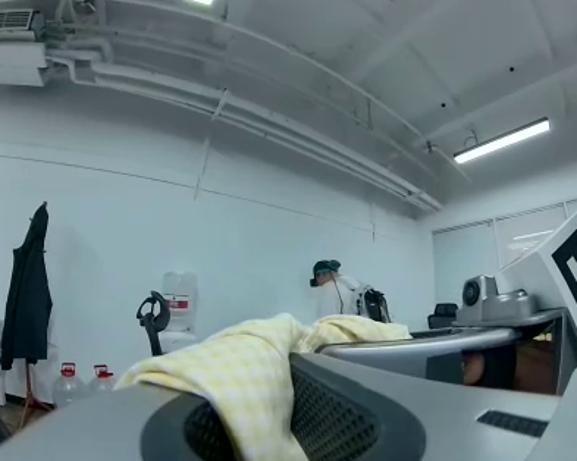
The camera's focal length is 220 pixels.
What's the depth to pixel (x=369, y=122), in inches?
roughly 97.9 in
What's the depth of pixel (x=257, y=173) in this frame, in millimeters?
roughly 2233 mm
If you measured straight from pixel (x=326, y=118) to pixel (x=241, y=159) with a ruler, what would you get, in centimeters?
roughly 135.0 cm
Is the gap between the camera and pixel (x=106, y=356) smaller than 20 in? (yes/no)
no
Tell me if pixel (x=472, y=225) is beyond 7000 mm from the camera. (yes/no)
no
